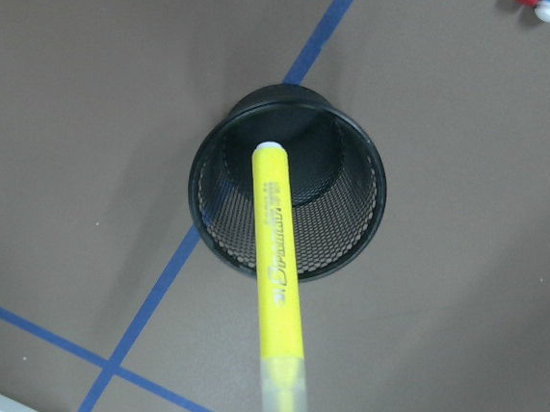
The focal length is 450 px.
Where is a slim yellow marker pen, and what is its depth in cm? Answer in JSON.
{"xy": [282, 354], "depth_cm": 15.1}
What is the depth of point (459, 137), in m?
0.285
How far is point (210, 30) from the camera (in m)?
0.269
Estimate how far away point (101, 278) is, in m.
0.336
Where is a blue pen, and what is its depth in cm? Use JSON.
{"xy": [549, 7], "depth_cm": 24.5}
